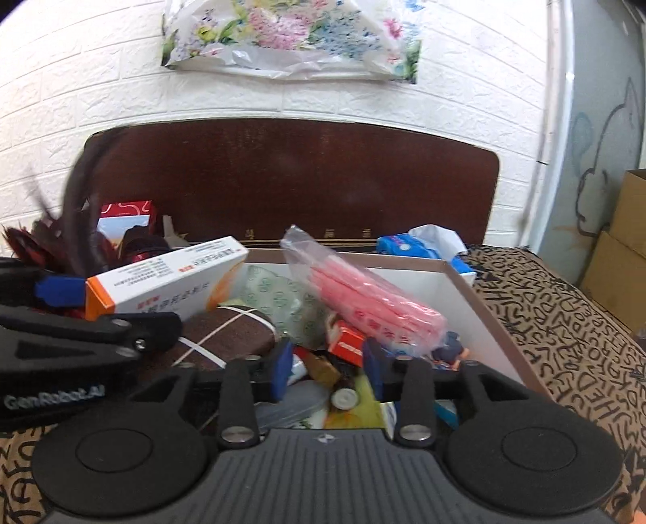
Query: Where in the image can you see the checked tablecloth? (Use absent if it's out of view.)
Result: absent
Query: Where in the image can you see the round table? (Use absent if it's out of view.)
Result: absent
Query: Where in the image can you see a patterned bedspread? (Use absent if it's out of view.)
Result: (x=565, y=322)
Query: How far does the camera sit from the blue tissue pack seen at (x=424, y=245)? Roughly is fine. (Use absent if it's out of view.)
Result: 0.38 m
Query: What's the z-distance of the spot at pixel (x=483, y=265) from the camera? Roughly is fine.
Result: 0.49 m
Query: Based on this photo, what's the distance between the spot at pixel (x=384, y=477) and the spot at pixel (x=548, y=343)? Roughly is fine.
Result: 0.39 m
